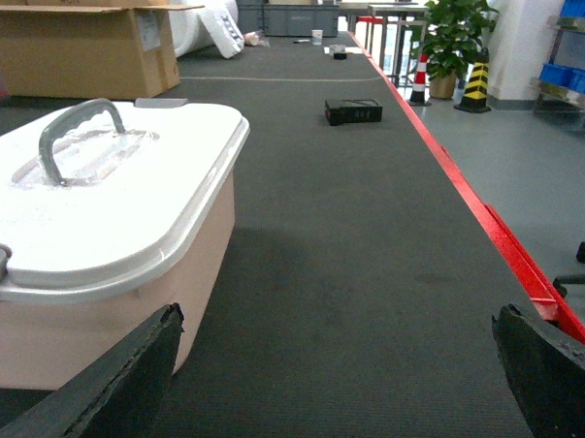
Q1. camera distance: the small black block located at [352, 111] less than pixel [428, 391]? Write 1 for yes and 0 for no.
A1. 0

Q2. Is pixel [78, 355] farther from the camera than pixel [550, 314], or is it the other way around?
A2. pixel [550, 314]

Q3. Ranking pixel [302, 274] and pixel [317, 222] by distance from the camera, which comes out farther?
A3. pixel [317, 222]

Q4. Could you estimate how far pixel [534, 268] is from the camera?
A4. 0.463 meters

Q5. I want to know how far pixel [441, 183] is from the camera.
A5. 0.686 meters

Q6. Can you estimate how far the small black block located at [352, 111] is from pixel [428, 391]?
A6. 0.778 meters

